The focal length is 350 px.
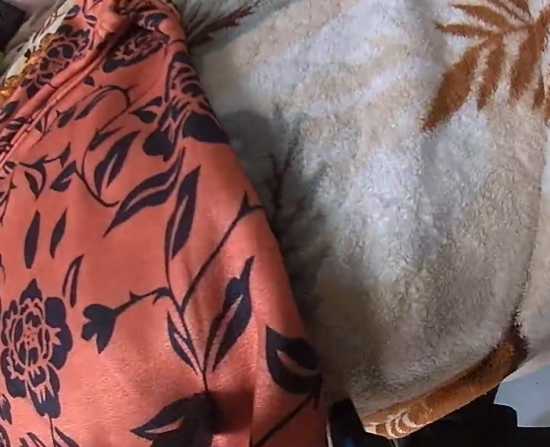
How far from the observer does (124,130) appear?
153 millimetres

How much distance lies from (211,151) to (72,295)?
8.8 cm

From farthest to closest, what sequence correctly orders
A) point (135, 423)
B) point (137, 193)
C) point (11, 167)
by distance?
point (11, 167) → point (137, 193) → point (135, 423)

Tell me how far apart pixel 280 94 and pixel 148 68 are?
9.5 cm

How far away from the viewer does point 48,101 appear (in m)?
0.231

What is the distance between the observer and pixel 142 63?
0.186 metres

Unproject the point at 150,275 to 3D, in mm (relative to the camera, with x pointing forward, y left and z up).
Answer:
(117, 44, -17)

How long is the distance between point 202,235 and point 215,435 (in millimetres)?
67

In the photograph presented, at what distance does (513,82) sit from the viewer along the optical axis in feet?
0.329

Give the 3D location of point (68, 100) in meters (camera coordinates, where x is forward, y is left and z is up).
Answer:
(0.226, 0.155, 0.105)

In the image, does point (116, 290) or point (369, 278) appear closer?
point (369, 278)

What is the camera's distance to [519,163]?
0.094 metres

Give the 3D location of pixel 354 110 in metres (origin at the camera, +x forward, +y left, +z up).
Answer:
(0.117, -0.027, 0.041)

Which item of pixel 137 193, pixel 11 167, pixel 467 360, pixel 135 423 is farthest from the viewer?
pixel 11 167

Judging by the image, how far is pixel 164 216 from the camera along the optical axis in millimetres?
122

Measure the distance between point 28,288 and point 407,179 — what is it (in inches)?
7.32

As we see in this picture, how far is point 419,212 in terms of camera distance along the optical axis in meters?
0.100

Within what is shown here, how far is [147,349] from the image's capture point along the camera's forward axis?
0.112m

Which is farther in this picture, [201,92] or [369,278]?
[201,92]

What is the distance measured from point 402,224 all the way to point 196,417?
8.6 cm

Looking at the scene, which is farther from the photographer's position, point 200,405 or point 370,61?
point 370,61

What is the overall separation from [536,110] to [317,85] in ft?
0.271

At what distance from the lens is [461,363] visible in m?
0.091
